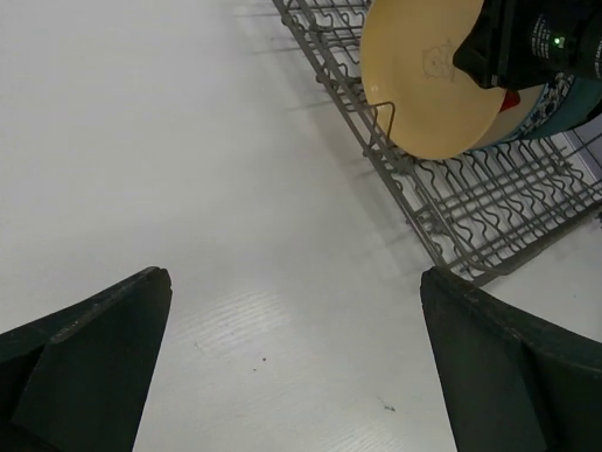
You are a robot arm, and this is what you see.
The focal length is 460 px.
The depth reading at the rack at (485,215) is 56.4 centimetres.
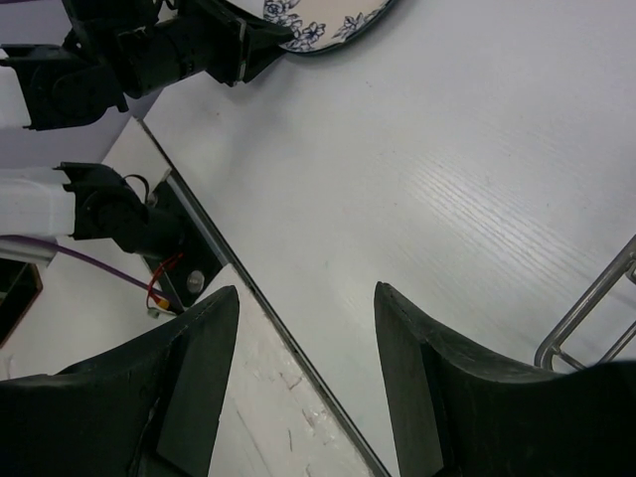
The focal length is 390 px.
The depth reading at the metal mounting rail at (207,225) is 49.7 centimetres.
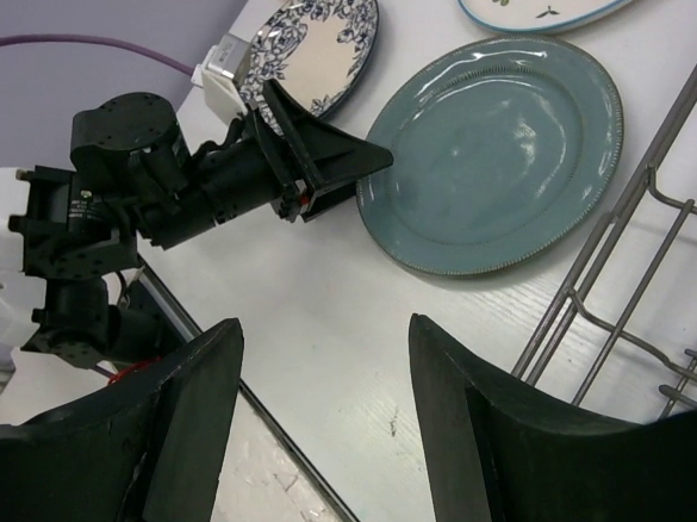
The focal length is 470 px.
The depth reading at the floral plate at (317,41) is 56.8 centimetres.
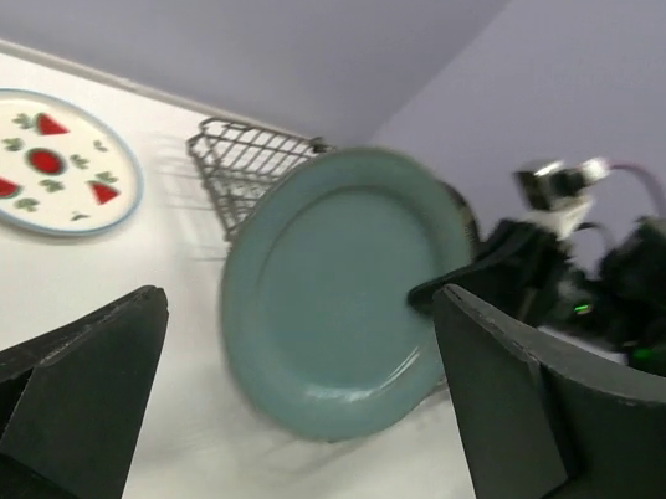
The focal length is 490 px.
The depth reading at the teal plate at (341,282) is 35.7 centimetres.
